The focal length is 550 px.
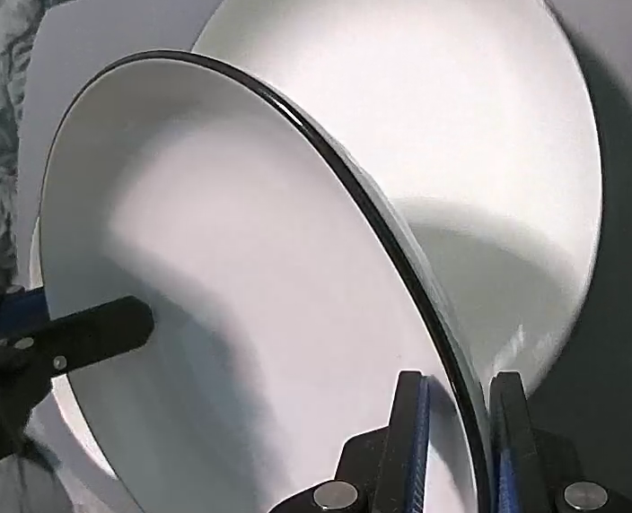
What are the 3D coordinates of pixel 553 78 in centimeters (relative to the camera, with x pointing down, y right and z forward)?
(-4.5, 5.7, 12.4)

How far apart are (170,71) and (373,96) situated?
0.08m

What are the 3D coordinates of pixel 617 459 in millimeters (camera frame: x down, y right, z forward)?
(66, 92, 148)

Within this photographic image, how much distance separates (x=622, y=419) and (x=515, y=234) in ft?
0.22

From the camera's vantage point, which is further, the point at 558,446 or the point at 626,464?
the point at 626,464

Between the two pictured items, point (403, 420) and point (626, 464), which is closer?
point (403, 420)

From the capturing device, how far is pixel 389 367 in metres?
0.13

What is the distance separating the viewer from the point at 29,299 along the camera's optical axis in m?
0.19

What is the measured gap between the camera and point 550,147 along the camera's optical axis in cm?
13.2

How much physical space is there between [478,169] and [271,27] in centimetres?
9.3

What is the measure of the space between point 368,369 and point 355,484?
5.3 cm

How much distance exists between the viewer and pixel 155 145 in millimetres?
155

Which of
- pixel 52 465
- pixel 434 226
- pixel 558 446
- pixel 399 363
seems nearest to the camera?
pixel 558 446

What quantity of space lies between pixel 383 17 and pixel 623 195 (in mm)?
93

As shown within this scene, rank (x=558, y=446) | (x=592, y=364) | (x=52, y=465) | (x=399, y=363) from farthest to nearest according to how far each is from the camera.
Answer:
1. (x=52, y=465)
2. (x=592, y=364)
3. (x=399, y=363)
4. (x=558, y=446)

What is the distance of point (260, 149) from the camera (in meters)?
0.14

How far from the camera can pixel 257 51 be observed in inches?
7.77

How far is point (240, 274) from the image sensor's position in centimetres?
15.7

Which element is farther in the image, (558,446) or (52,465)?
(52,465)

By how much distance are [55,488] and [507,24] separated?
4.274 ft

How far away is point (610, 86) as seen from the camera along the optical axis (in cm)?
13.7

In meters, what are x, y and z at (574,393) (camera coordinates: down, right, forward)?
(0.044, 0.079, 0.155)

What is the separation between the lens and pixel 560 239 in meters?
0.13
